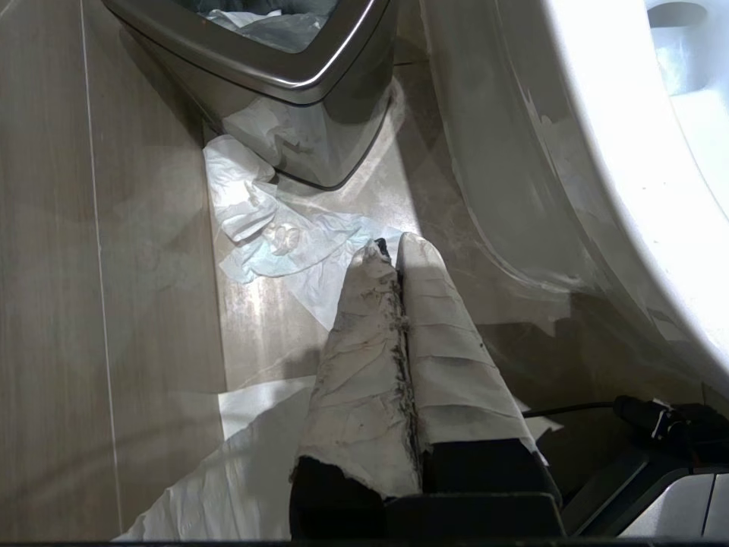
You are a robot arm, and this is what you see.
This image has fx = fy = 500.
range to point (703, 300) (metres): 0.237
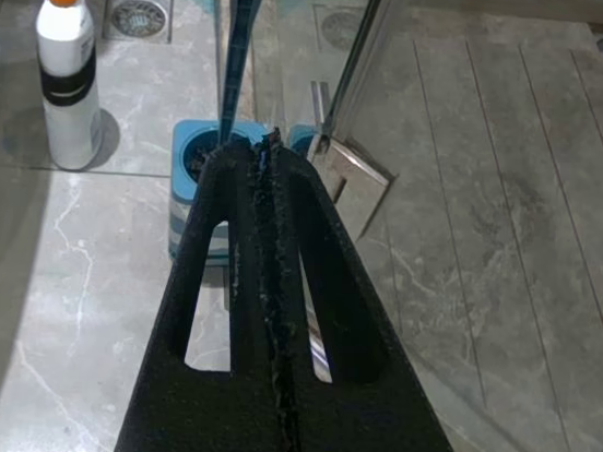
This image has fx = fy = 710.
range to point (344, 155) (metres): 0.511
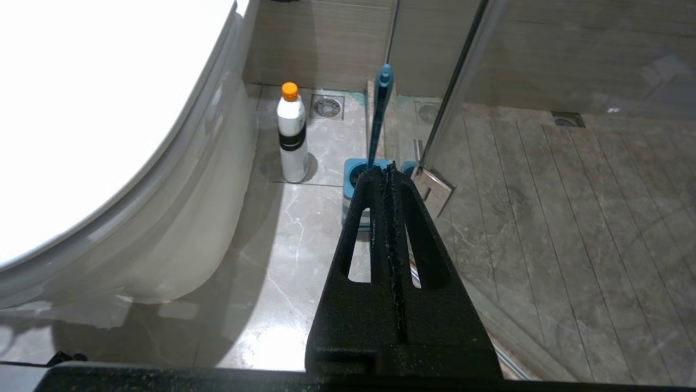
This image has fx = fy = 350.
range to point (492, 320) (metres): 0.663
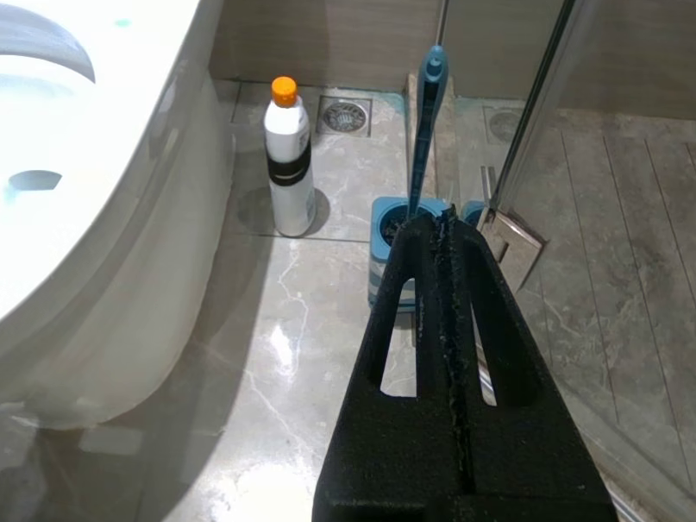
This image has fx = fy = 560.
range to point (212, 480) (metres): 0.667
